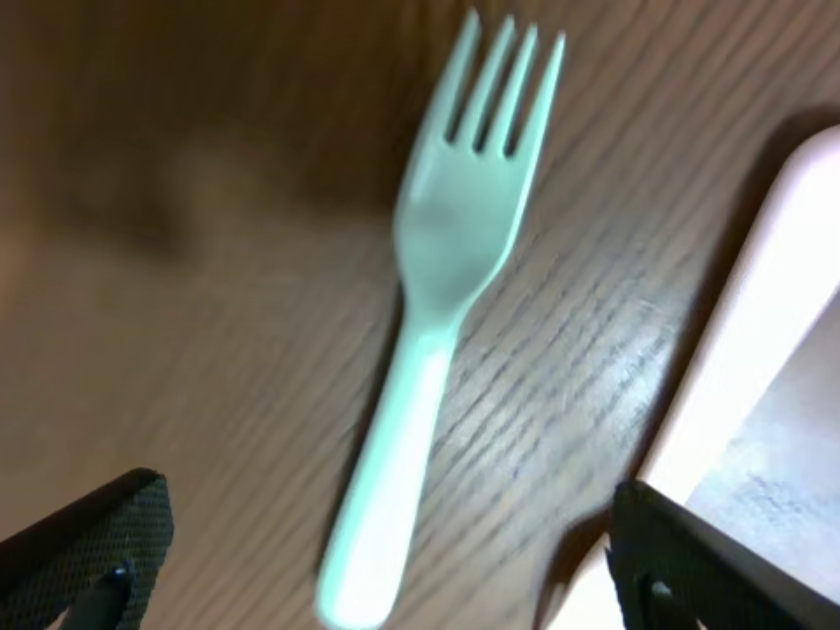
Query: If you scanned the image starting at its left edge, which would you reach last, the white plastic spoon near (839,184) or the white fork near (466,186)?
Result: the white plastic spoon
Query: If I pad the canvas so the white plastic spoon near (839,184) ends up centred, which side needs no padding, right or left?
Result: left
